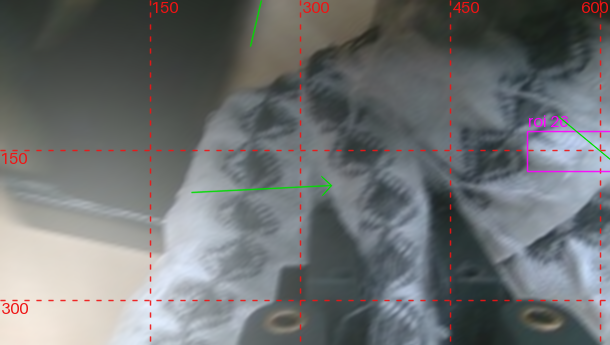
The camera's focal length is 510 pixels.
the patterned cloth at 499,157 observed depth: 88 mm
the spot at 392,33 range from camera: 93 mm
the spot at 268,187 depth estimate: 93 mm
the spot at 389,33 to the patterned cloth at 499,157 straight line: 30 mm
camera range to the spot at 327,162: 91 mm
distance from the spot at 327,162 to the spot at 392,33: 27 mm
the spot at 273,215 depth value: 93 mm
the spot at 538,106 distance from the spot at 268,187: 50 mm
